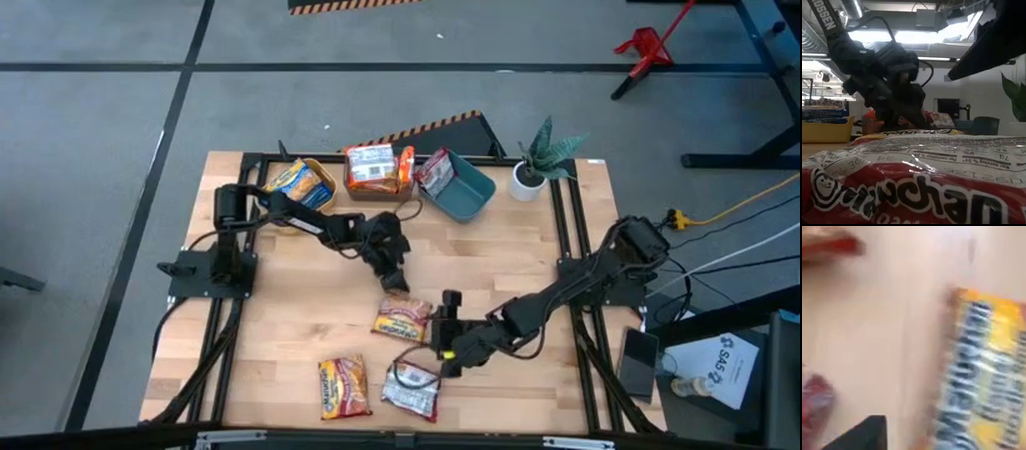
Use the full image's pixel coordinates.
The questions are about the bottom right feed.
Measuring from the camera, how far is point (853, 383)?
0.214 meters

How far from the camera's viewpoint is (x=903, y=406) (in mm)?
211

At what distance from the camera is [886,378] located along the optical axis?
218mm

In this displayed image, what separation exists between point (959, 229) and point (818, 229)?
0.323ft

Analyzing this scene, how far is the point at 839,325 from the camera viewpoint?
0.232 m

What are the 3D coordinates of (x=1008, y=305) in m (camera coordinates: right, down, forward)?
(0.051, -0.017, 0.228)

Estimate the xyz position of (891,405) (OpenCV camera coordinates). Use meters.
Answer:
(-0.011, 0.034, 0.210)

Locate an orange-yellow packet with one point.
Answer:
[1025,427]

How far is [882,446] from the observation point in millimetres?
97

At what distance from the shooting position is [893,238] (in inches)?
10.77

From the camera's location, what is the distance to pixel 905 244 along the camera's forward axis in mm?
271

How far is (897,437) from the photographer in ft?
0.660

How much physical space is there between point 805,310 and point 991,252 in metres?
0.125
